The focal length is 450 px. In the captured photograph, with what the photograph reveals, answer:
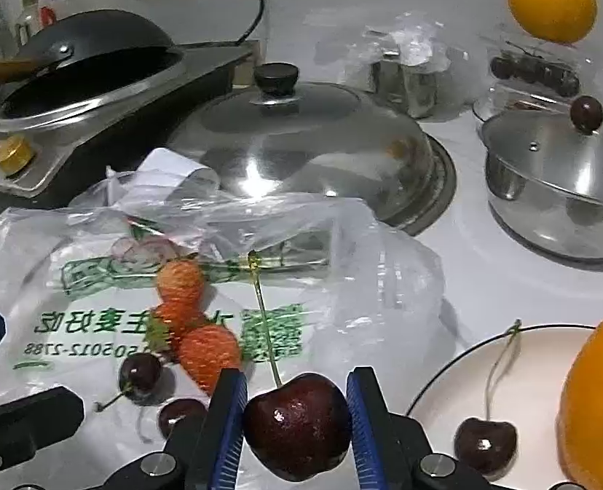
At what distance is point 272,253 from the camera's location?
0.28m

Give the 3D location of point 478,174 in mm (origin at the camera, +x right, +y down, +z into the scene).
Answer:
(171, -69, 407)

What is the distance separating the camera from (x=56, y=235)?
29.8 centimetres

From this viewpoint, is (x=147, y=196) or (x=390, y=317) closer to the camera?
(x=390, y=317)

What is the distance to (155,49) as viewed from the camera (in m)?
0.58

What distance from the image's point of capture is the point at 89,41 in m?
0.51

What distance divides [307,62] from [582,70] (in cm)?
40.6

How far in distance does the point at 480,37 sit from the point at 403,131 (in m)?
0.27

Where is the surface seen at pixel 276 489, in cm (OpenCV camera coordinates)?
(-1.1, 11.1, 18.2)

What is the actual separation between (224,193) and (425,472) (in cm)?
23.8

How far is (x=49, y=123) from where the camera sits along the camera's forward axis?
0.41 meters

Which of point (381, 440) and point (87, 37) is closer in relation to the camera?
point (381, 440)

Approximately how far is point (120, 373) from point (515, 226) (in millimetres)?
289

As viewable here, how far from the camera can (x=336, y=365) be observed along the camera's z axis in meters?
0.18

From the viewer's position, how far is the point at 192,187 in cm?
29.9

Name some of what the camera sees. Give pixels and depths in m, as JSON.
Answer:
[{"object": "white plate", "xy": [542, 368], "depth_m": 0.201}, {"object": "stemmed cherry", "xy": [484, 441], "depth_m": 0.165}, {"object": "dark red cherry", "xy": [297, 427], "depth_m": 0.102}]

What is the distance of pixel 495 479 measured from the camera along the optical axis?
16.8cm

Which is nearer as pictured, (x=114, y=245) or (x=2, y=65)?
(x=114, y=245)
